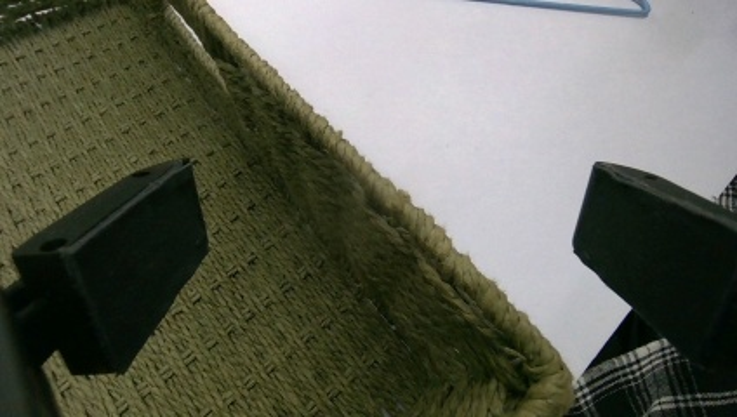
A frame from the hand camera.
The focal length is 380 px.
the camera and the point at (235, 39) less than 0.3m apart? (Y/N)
Y.

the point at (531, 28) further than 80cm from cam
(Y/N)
N.

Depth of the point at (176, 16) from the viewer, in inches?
Looks like 7.7in.

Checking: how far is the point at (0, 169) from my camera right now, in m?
Looks like 0.223m.

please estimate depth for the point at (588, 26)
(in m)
Close to 0.333m.

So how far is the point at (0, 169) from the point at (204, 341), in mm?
Just about 168mm.

